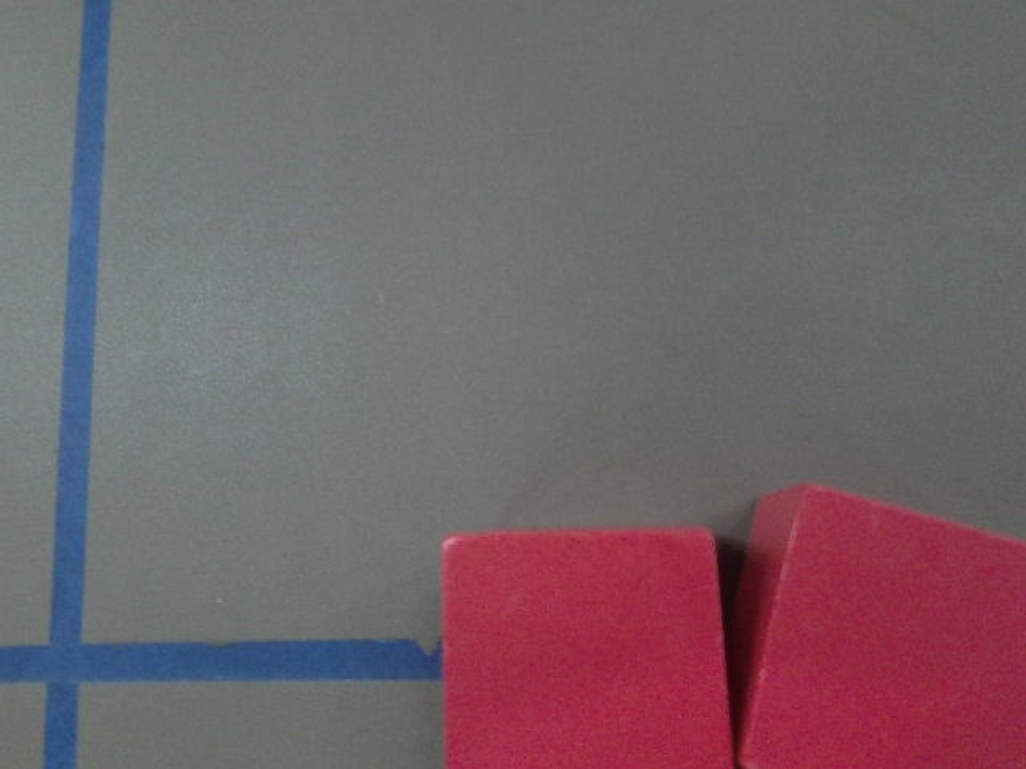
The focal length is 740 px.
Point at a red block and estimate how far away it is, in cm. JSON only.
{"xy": [582, 636], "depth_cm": 14.2}
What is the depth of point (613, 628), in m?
0.142
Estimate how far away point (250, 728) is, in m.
0.192
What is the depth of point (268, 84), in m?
0.224
